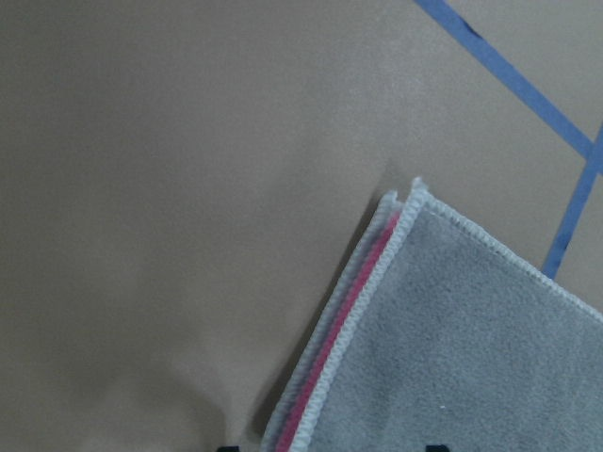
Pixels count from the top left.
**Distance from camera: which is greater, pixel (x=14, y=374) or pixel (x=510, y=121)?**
It's pixel (x=510, y=121).

